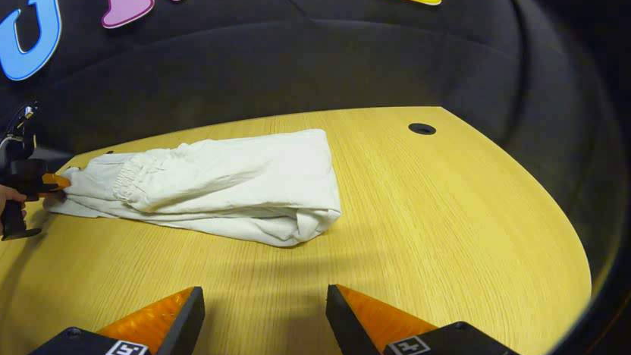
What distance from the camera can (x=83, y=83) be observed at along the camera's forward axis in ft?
1.050

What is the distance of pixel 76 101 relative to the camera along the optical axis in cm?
34.3

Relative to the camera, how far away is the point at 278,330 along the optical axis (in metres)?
0.153

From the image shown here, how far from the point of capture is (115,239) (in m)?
0.222

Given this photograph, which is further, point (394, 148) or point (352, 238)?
point (394, 148)

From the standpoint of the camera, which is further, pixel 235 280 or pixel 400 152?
pixel 400 152

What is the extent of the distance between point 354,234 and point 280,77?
37.4 centimetres

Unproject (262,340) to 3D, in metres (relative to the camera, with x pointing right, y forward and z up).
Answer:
(-0.032, 0.144, -0.143)

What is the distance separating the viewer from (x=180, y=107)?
0.453 metres

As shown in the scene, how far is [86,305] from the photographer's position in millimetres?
134

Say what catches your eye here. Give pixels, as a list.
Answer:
- gathered elastic cuff [133, 180]

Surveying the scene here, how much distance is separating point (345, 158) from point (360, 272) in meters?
0.209

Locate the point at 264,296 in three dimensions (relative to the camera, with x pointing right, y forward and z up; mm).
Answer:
(-38, 181, -116)

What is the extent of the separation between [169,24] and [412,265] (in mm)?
557

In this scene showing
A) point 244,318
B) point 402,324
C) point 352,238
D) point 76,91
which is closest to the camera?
point 402,324

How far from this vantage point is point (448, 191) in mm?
287

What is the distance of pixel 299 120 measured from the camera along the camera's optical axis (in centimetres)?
49.7

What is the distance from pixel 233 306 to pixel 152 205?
16.3 centimetres
